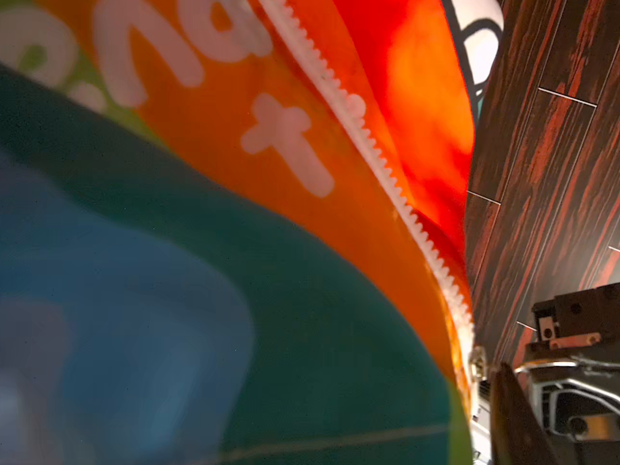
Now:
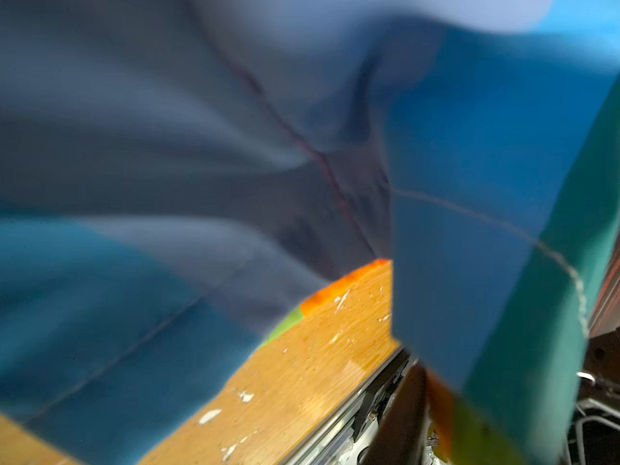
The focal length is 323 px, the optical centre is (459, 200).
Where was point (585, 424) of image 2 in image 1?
on the gripper
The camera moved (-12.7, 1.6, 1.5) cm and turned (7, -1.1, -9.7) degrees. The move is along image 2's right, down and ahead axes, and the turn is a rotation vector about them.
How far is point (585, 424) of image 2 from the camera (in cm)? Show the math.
Same point in image 1: it moves with the camera, so can't triangulate
Depth ≈ 8.1 cm
